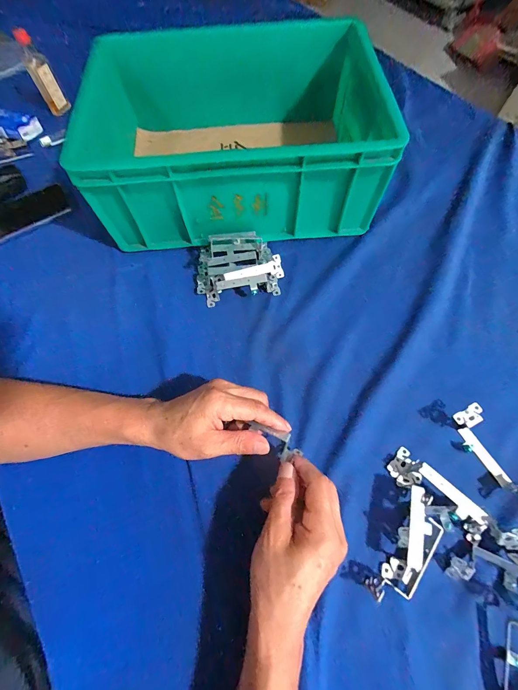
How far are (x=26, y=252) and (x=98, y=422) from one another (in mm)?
323

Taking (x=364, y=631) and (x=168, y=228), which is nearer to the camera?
(x=364, y=631)

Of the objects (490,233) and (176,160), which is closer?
(176,160)

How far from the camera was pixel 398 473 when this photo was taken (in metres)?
0.329

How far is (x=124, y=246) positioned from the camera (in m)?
0.442

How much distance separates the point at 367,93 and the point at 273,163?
0.769ft

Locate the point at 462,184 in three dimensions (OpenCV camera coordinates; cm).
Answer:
(34.4, -27.2, 50.3)

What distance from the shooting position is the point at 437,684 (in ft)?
0.861

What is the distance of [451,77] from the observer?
1925 mm

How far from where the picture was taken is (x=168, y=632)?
0.294m

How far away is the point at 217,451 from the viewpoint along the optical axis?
0.286m

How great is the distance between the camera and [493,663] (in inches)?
10.35

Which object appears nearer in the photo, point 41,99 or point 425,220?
point 425,220

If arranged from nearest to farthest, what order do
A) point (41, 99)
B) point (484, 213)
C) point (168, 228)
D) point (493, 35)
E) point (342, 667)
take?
point (342, 667) → point (168, 228) → point (484, 213) → point (41, 99) → point (493, 35)

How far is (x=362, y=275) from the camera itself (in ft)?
1.423

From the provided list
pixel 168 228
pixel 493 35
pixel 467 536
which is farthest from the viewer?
pixel 493 35

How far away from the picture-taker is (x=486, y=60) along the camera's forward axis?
1771mm

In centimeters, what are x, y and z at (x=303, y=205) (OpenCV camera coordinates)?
(6.2, -19.5, 41.4)

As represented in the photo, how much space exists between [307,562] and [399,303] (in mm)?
324

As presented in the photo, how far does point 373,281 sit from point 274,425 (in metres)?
0.259

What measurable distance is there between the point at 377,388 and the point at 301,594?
0.224 meters

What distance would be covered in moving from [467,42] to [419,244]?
243.8 centimetres

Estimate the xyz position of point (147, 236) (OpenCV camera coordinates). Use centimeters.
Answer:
(-16.4, -16.0, 43.9)
